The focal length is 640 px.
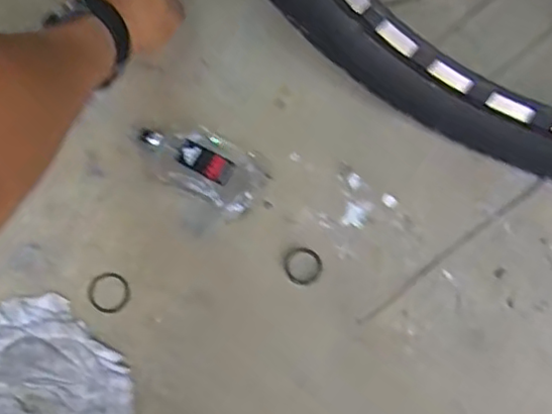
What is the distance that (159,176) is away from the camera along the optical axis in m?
0.596

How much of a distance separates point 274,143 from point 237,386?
231 millimetres

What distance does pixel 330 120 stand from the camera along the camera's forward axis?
63.9cm

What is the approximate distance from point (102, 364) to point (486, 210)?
1.239 ft

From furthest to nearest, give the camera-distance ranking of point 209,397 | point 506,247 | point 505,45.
point 505,45 → point 506,247 → point 209,397

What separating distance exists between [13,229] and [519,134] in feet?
1.589

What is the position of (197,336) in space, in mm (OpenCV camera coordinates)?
(-71, 117, 569)

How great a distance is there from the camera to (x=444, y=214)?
2.012 feet

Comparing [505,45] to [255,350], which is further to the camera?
[505,45]

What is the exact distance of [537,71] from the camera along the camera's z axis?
2.282ft

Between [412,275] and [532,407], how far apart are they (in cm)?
14.8

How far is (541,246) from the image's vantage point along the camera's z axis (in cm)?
61.4

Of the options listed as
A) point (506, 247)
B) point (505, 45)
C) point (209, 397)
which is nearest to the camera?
point (209, 397)

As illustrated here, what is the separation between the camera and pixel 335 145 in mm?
628

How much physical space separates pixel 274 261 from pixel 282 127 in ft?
0.441

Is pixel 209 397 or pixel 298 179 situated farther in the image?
pixel 298 179

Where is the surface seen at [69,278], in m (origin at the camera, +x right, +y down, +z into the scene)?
(-0.188, 0.065, 0.565)

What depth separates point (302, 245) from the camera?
595mm

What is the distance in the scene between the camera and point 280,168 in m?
0.616

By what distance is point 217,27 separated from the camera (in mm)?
668

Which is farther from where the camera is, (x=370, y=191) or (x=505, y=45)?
(x=505, y=45)

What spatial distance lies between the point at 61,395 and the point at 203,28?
38.7 centimetres

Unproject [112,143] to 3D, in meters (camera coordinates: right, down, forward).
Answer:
(-0.155, -0.060, 0.595)
